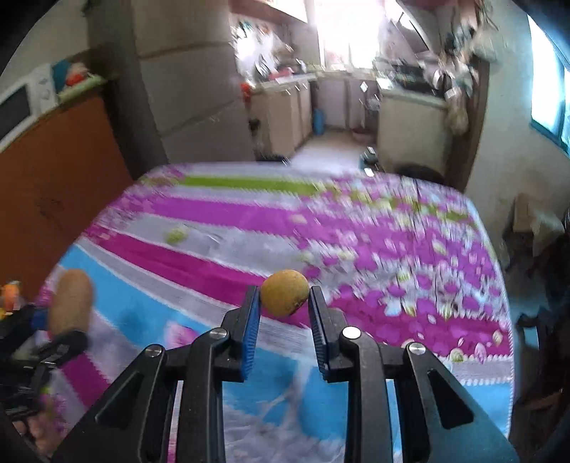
(1) distance from camera to the surface at (x=424, y=215)? Use mm. No need to be exact. Say it as you would aloud.
Solution: two hundred seventy-six millimetres
(2) closer one? the surface at (x=168, y=225) / the surface at (x=449, y=133)
Solution: the surface at (x=168, y=225)
(3) Please give distance of the surface at (x=424, y=215) from the surface at (x=449, y=220). Use mm. No need to be exact. Say it as you would aloud.
Solution: forty-seven millimetres
(4) How far does the camera sit from the surface at (x=153, y=102)? Use mm. No need to be exact. Say it as you would aloud.
Solution: five hundred eighty-nine millimetres
(5) How far is the surface at (x=202, y=322) to the surface at (x=153, y=102)? Use mm. No need to be exact. Say it as you would aloud.
Solution: eight hundred eight millimetres
(6) I want the one farther from the camera, the surface at (x=331, y=82) or the surface at (x=202, y=322).
Solution: the surface at (x=331, y=82)
(7) Compute the depth of the surface at (x=449, y=220) in camera coordinates. Use mm. No need to be exact. Say it as you would aloud.
Solution: two hundred sixty-three millimetres
